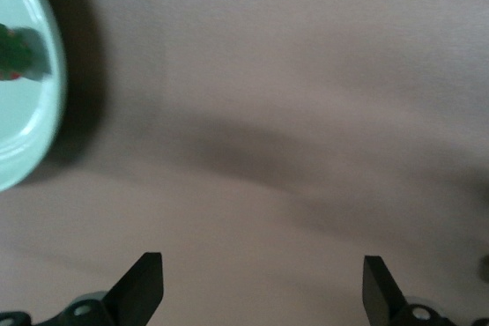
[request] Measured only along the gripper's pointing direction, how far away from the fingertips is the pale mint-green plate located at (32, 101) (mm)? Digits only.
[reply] 56
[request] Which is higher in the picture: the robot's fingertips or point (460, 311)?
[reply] the robot's fingertips
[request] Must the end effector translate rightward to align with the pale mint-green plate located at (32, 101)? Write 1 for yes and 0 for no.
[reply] 0
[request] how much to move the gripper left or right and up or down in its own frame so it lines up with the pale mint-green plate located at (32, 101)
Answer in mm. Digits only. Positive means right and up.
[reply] [-148, 85]
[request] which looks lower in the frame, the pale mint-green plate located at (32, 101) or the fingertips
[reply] the fingertips
